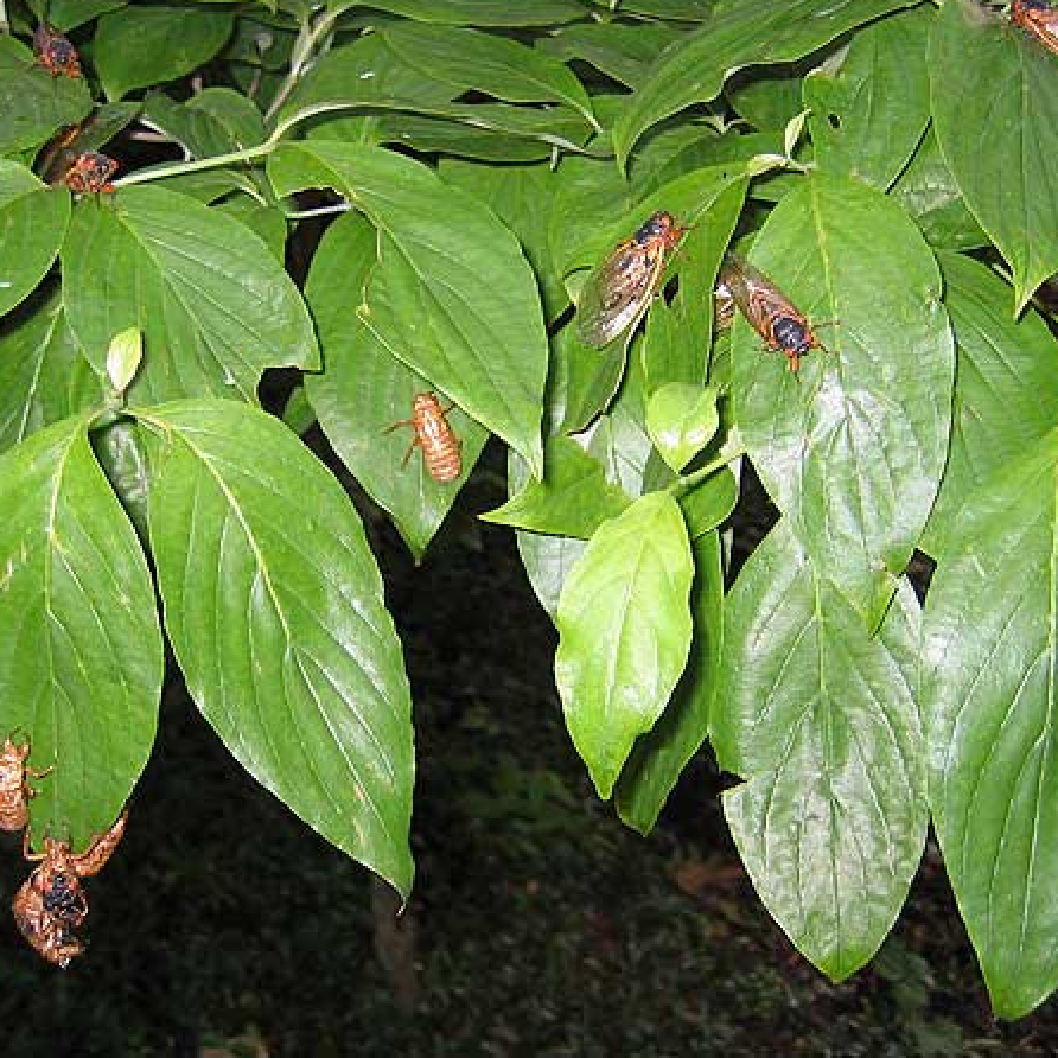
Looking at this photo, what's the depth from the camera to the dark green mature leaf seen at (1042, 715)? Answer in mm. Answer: 512 mm from the camera.
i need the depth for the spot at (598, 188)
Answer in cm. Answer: That's 59.1 cm.
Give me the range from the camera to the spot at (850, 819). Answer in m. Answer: It's roughly 0.566 m from the lens.
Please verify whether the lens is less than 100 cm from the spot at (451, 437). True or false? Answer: True.
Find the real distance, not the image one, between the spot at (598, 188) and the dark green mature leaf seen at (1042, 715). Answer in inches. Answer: Estimated: 6.7 in.
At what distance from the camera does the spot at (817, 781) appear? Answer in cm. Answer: I'd say 56.7 cm.
